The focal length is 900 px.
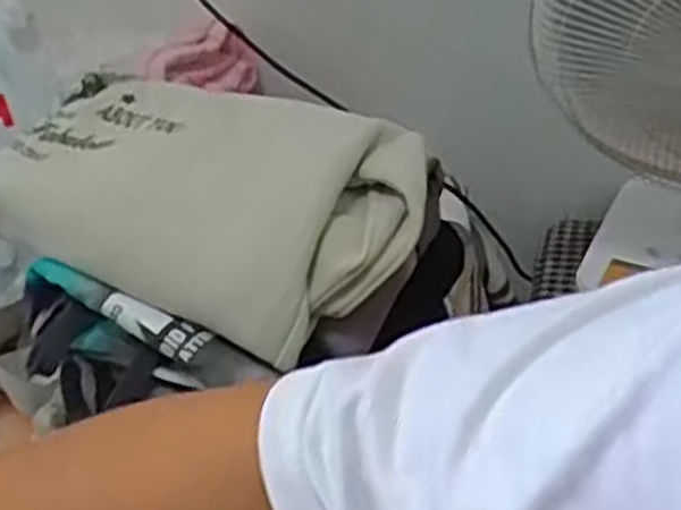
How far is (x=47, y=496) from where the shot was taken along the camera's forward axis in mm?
324

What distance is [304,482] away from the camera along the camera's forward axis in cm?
28.6

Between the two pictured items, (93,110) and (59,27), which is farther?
(59,27)

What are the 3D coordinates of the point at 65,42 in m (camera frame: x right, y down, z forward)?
(-0.314, -0.243, 1.043)

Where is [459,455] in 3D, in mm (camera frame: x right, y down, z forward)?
(32, 54, 243)

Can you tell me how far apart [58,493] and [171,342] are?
25.7 centimetres

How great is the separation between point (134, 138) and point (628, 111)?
46.0 centimetres

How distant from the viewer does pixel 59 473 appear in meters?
0.33

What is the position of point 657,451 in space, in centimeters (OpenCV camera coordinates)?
(7.3, 4.5, 20.6)

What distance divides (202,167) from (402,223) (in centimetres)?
15.2

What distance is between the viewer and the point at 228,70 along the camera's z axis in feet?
3.65

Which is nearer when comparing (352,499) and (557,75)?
(352,499)

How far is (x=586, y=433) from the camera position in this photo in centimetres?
21.7

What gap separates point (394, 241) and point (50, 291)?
0.23 metres

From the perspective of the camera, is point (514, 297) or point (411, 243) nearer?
point (411, 243)

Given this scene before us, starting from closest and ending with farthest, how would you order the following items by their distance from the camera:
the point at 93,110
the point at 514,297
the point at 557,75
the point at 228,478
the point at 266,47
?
the point at 228,478 < the point at 93,110 < the point at 557,75 < the point at 266,47 < the point at 514,297

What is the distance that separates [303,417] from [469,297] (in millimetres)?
738

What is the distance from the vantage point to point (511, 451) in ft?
0.76

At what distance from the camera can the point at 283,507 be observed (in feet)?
0.95

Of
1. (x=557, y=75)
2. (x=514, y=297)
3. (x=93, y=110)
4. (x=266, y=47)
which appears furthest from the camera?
(x=514, y=297)

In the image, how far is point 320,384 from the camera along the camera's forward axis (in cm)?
29.2

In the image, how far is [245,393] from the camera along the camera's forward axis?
32.7 cm

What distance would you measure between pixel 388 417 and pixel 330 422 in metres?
0.02
